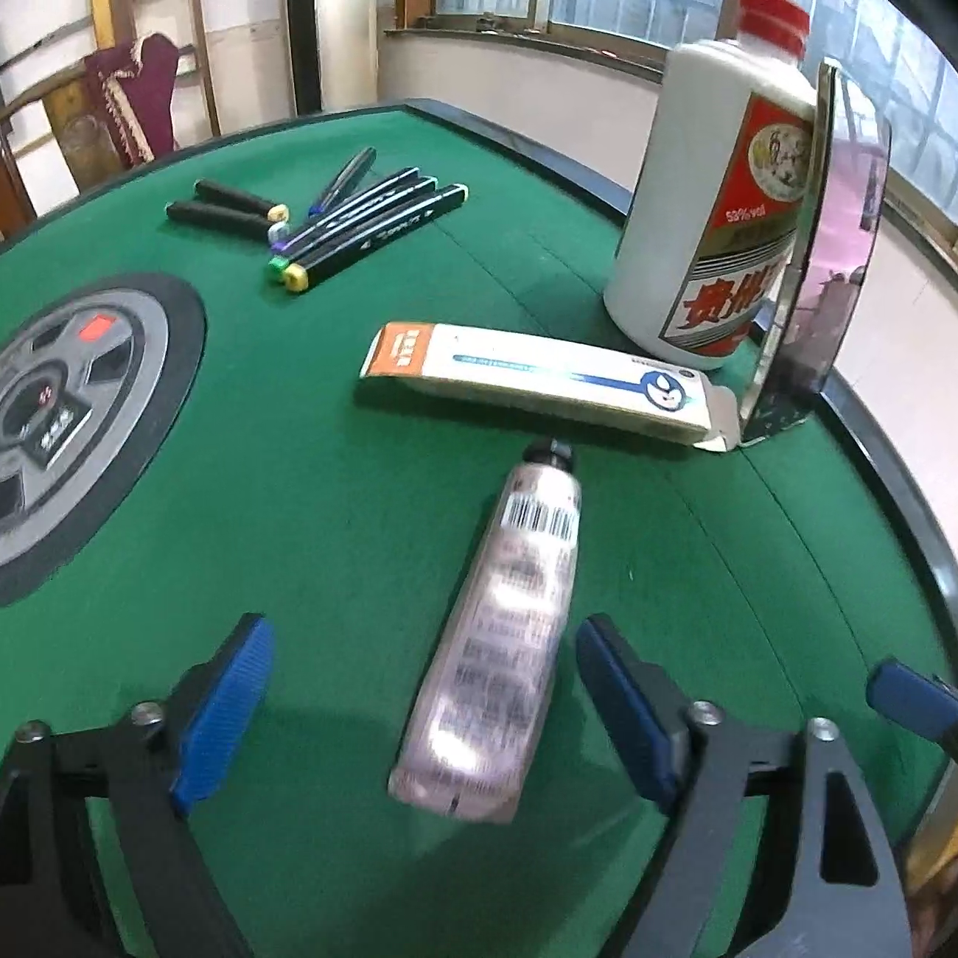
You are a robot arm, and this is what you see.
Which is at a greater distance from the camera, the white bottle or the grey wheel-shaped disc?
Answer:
grey wheel-shaped disc
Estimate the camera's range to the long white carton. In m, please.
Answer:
0.152
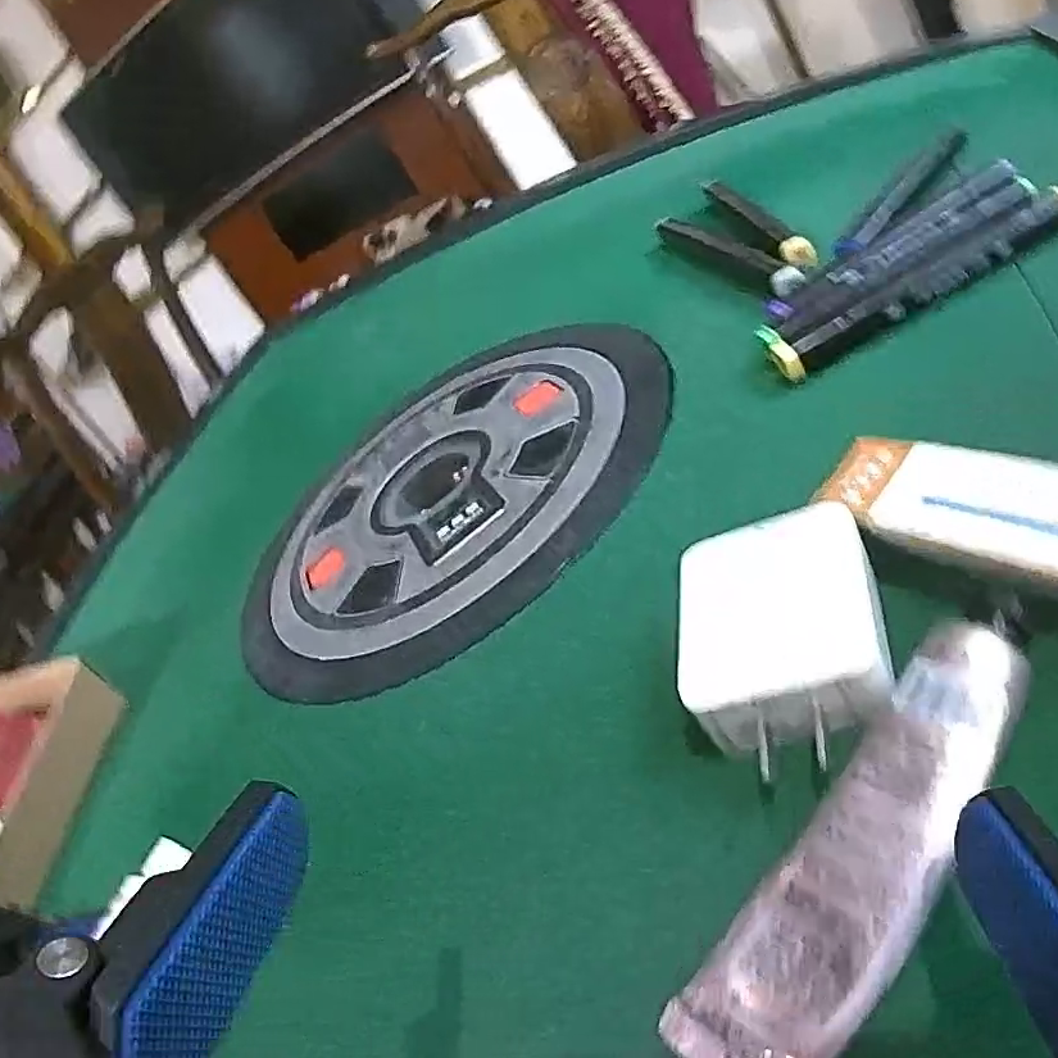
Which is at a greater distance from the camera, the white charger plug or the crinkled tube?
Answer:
white charger plug
